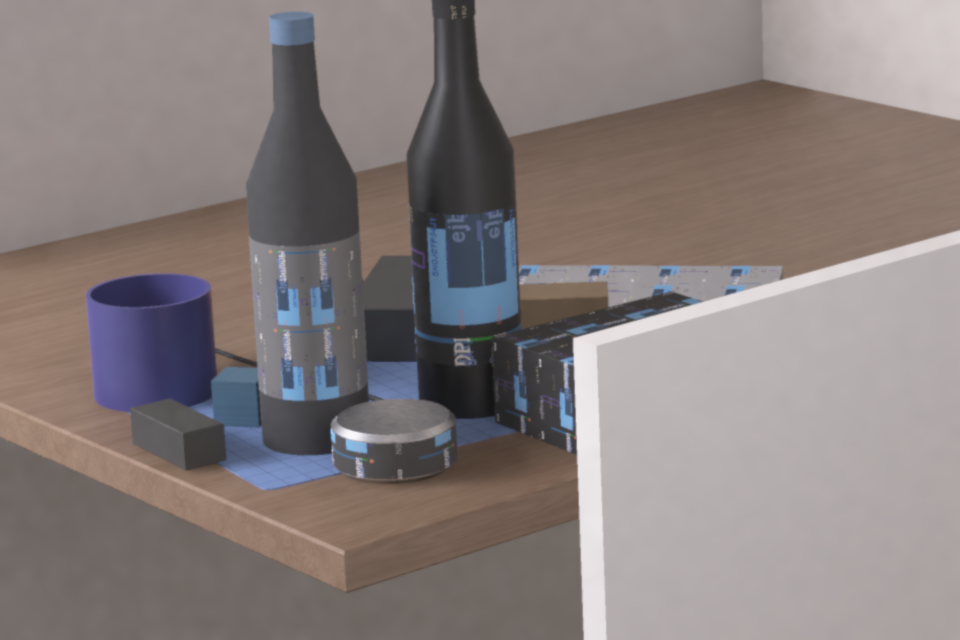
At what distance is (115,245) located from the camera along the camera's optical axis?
2.793m

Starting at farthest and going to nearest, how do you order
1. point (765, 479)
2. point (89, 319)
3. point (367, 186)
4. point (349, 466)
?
point (367, 186) → point (89, 319) → point (349, 466) → point (765, 479)

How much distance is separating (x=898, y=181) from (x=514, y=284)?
701 millimetres

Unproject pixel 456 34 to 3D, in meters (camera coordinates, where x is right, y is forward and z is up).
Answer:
(-0.016, 2.239, 0.198)

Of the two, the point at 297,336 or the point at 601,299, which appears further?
the point at 601,299

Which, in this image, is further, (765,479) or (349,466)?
(349,466)

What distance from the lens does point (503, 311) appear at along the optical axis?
7.490 ft

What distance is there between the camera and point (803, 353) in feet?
6.201

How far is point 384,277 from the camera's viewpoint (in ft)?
8.211

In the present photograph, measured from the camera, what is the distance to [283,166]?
85.98 inches

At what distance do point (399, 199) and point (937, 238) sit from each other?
39.40 inches

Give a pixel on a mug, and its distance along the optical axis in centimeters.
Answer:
[151,340], 232.5 centimeters

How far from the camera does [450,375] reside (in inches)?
90.10

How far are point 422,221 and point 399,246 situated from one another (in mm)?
485

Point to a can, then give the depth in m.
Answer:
[394, 441], 2.158 m

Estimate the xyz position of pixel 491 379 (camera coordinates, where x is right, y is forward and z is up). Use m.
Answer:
(0.008, 2.290, -0.042)

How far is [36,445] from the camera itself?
234.9cm

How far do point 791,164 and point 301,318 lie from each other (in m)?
0.873

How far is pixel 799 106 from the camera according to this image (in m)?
3.186
